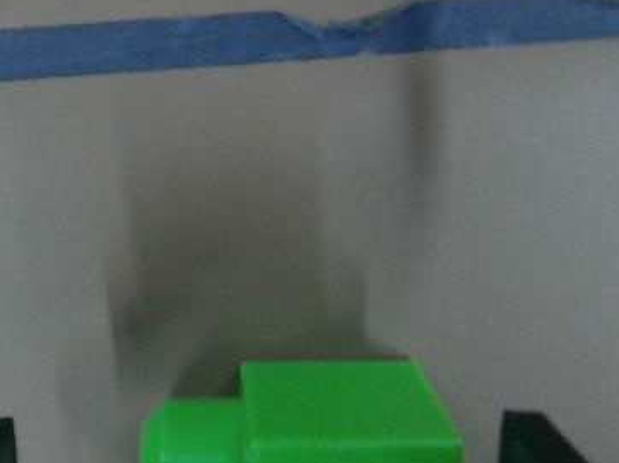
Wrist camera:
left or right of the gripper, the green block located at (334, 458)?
Right.
